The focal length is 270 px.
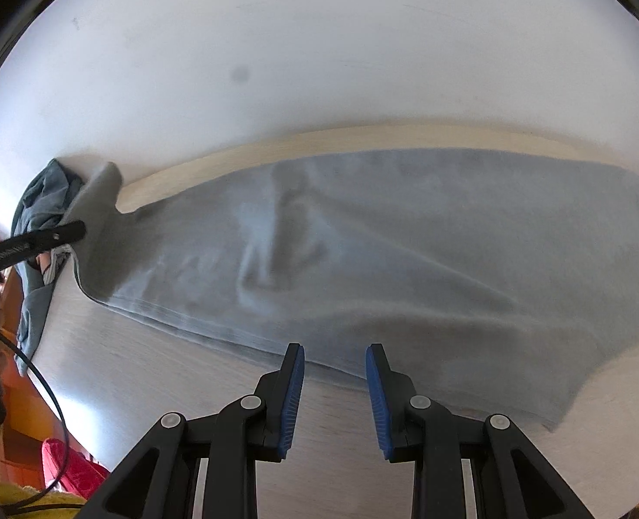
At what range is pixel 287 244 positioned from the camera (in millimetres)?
181

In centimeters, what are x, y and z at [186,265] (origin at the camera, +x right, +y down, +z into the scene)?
(-10.6, 0.3, 19.6)

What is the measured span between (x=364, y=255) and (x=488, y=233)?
86 mm

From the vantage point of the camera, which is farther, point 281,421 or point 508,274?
point 508,274

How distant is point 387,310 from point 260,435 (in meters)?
0.10

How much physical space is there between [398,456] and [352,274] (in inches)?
4.38

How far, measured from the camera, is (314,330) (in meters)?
0.14

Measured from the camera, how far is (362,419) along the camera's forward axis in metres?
0.12

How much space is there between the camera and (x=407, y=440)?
0.06m

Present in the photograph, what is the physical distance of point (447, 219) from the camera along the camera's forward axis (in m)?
0.16

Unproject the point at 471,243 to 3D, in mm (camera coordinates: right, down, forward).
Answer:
(97, -12, 152)

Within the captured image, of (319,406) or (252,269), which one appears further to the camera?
(252,269)

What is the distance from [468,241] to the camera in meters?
0.15

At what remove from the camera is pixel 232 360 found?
147 mm

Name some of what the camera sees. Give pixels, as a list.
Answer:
- black cable (48, 389)

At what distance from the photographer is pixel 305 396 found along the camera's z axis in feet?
0.42

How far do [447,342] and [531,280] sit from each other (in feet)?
0.24

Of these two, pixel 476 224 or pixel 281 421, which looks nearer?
pixel 281 421
